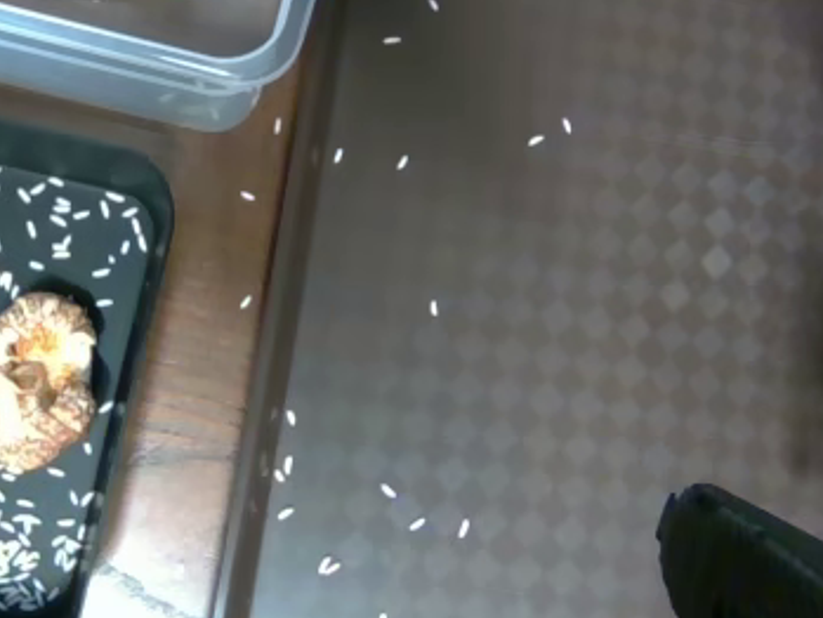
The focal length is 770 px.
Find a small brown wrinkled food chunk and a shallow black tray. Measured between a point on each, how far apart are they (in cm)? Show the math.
Small brown wrinkled food chunk: at (38, 338), depth ≈ 28.2 cm
Shallow black tray: at (718, 45), depth ≈ 34.7 cm
Difference in the image plane ≈ 31.3 cm
Depth difference = 34.7 - 28.2 = 6.5 cm
Distance = √(difference in the image plane² + depth difference²) = √(31.3² + 6.5²) = 32.0 cm
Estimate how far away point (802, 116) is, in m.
0.348
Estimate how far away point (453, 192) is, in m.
0.325
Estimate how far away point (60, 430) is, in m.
0.277
